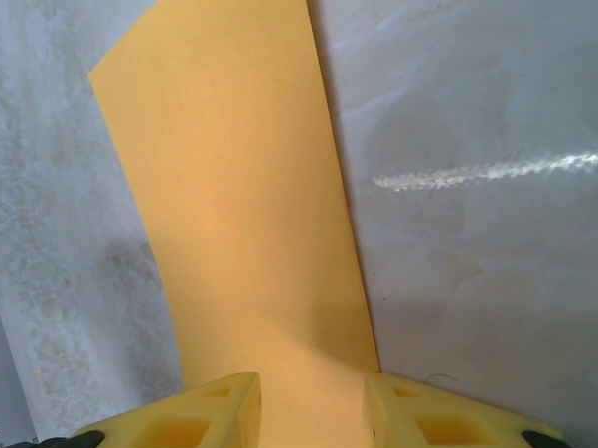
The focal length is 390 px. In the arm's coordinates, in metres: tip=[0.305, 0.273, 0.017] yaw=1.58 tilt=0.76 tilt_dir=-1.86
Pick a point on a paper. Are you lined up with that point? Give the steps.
Paper: at (243, 228)
Going straight down, the gripper lands at: (335, 376)
Offset right in the image: about -0.032 m
Offset up in the image: about 0.034 m
Image right, in the arm's axes = (cos(yaw), sin(yaw)) = (cos(1.58), sin(1.58)) = (-0.009, 1.000)
Image up, in the arm's axes = (-sin(yaw), cos(yaw)) = (-1.000, -0.009)
Move = offset right * image right + offset up * image up = -0.032 * (-0.009, 1.000) + 0.034 * (-1.000, -0.009) = (-0.034, -0.032) m
Target = tip + move = (0.305, 0.273) + (-0.034, -0.032) = (0.271, 0.241) m
Length of the move = sqrt((-0.034)^2 + (-0.032)^2) = 0.047 m
Lined up (within 0.02 m)? 0.047 >= 0.02, so no
